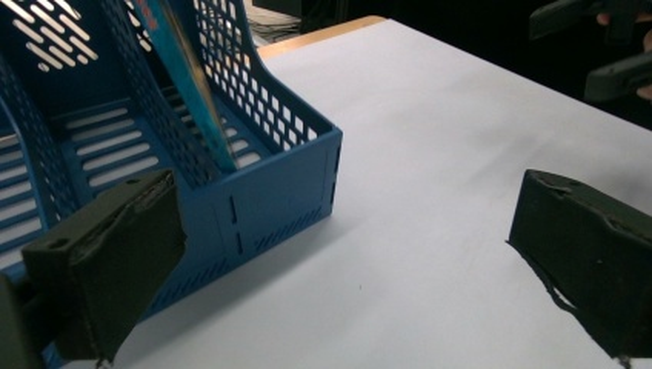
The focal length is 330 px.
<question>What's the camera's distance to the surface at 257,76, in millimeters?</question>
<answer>285 millimeters</answer>
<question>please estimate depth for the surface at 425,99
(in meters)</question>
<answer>0.431 meters</answer>
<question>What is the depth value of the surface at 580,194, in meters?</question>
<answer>0.072 meters</answer>
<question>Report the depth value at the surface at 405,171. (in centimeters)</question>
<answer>33.0 centimeters</answer>
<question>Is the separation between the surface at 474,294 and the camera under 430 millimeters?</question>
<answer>yes</answer>
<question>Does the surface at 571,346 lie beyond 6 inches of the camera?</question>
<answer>yes</answer>
